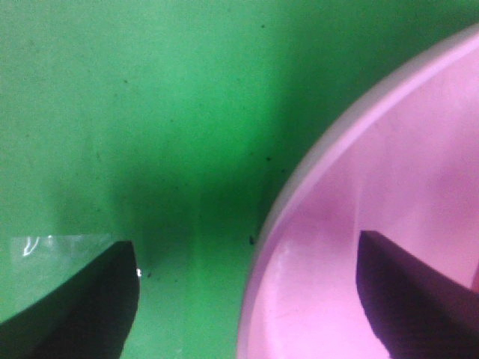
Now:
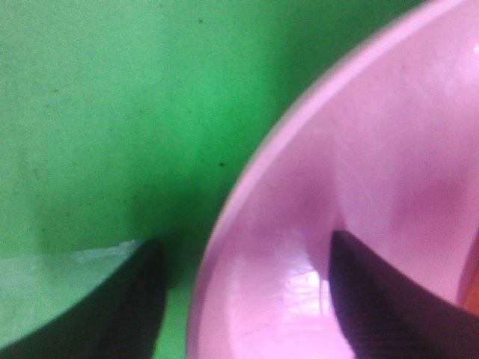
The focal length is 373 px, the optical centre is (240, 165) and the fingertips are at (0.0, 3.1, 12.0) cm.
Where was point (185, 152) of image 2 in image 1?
[236, 146]
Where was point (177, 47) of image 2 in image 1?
[240, 48]
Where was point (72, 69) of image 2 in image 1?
[142, 63]
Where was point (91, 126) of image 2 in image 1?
[154, 116]
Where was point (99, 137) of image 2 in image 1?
[160, 127]
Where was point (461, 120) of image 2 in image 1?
out of view
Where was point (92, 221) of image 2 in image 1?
[145, 204]
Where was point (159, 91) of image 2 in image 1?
[218, 88]
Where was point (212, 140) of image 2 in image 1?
[262, 135]
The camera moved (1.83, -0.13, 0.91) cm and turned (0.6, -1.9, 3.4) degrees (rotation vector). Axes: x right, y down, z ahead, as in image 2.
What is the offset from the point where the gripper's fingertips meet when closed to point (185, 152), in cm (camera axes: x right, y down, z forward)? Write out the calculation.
Match in image 1: (236, 146)
Lens distortion: small
Corrected for the turn = (236, 146) rotated by (-0.6, 1.9, -3.4) degrees = (247, 150)
Parallax in x = 247 - 185 = 62 px
Pixels from centre = 247 - 240 = 7 px
Depth = (focal length * move right - pixels from centre * move ahead) / parallax = (373 * 1.83 - 7 * 0.91) / 62 = (682.59 - 6.37) / 62 = 676.22 / 62 = 10.9 cm
Right of the camera = (x - centre x) * depth / focal length = (185 - 240) * 10.9 / 373 = -1.6 cm
Down from the camera = (y - centre y) * depth / focal length = (152 - 165) * 10.9 / 373 = -0.4 cm
From the fingertips = (right, down, depth) - fingertips = (-1.6, -0.4, 10.9) - (0.0, 3.1, 12.0) = (-1.6, -3.5, -1.1) cm
Between the fingers? no
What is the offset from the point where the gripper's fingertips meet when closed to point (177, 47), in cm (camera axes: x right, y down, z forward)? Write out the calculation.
Match in image 1: (240, 48)
Lens distortion: small
Corrected for the turn = (240, 48) rotated by (-0.6, 1.9, -3.4) degrees = (246, 52)
Parallax in x = 246 - 177 = 69 px
Pixels from centre = 246 - 240 = 6 px
Depth = (focal length * move right - pixels from centre * move ahead) / parallax = (373 * 1.83 - 6 * 0.91) / 69 = (682.59 - 5.46) / 69 = 677.13 / 69 = 9.8 cm
Right of the camera = (x - centre x) * depth / focal length = (177 - 240) * 9.8 / 373 = -1.7 cm
Down from the camera = (y - centre y) * depth / focal length = (47 - 165) * 9.8 / 373 = -3.1 cm
From the fingertips = (right, down, depth) - fingertips = (-1.7, -3.1, 9.8) - (0.0, 3.1, 12.0) = (-1.7, -6.2, -2.2) cm
Between the fingers? no
